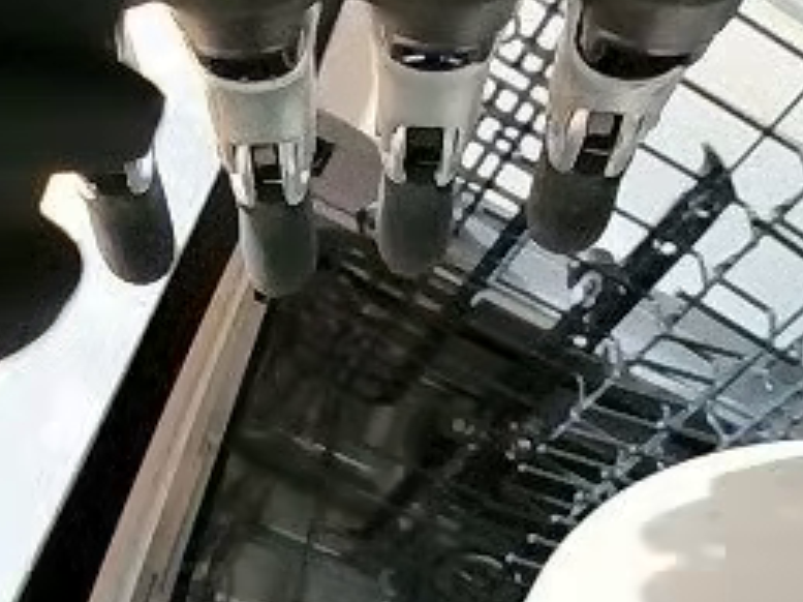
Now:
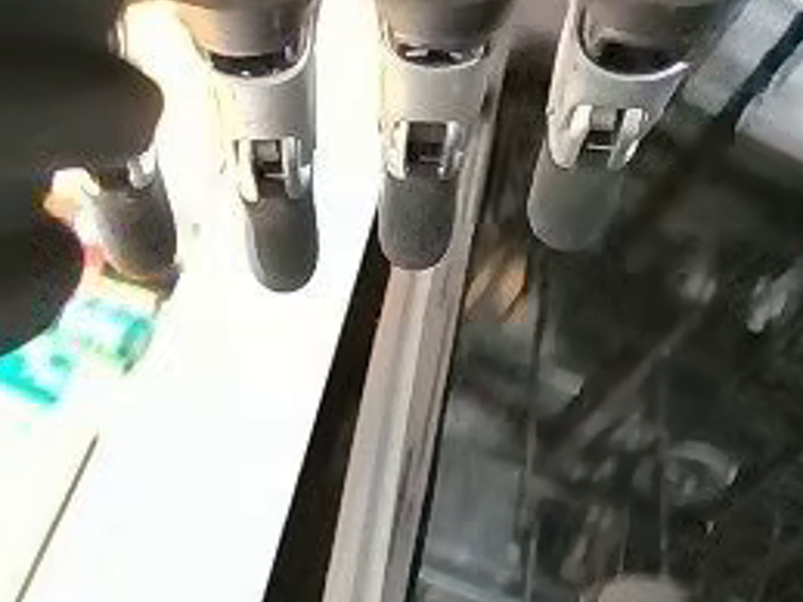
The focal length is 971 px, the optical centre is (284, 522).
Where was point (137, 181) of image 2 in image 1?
on the gripper
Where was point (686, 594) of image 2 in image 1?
out of view
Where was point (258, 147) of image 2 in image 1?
on the gripper
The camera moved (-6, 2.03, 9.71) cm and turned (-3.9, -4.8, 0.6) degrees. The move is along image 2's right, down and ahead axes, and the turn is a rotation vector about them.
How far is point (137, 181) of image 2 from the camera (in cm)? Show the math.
In image 1: it moves with the camera, so can't triangulate
Depth by eye ~ 15.1 cm
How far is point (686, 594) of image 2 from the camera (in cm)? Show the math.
In image 1: out of view, so can't triangulate
Depth by eye ~ 45.1 cm
